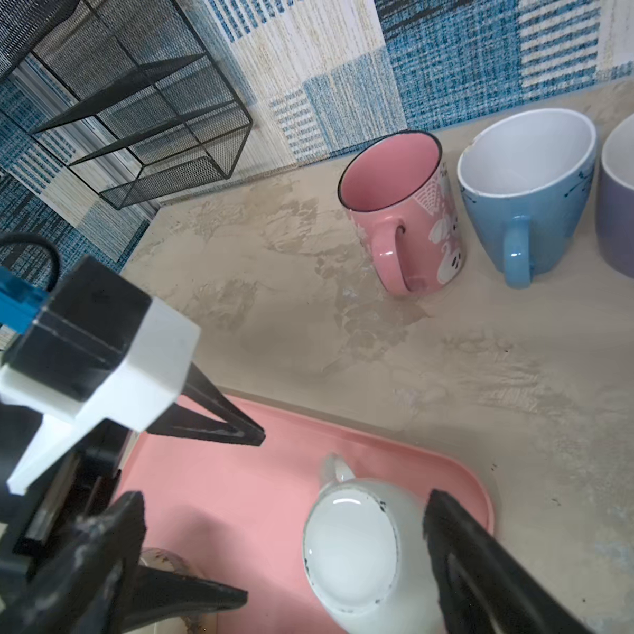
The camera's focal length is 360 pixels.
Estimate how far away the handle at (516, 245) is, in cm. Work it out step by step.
Real size ≈ 4.6 cm
Opposite edges: (515, 216), (518, 288)
Apparent size = √((518 − 515)² + (288 − 216)²) = 72 px
Distance from the camera = focal length × real size / apparent size = 360 × 4.6 / 72 = 23.0 cm
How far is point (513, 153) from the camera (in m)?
0.282
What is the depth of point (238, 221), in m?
0.621
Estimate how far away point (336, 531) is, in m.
0.183
